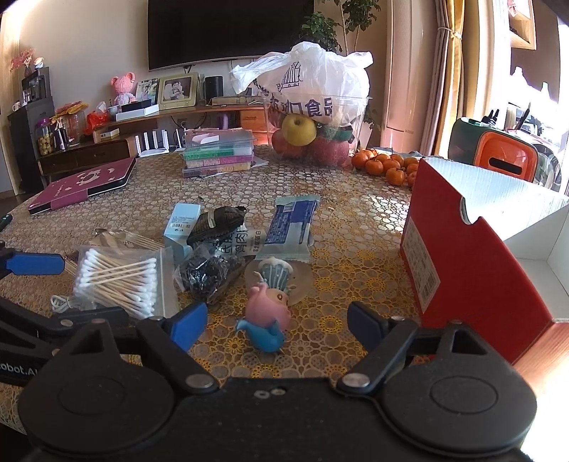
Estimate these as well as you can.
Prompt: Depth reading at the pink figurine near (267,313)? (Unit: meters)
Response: 0.17m

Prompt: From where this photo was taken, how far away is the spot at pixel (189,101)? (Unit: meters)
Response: 1.67m

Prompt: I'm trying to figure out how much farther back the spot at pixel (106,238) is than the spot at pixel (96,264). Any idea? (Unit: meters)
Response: 0.04m

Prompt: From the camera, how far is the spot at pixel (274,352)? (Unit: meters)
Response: 0.18m

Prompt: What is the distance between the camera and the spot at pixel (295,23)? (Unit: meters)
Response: 1.29m

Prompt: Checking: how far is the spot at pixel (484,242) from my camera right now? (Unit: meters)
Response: 0.12m

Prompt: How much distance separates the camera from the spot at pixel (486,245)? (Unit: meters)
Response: 0.12m

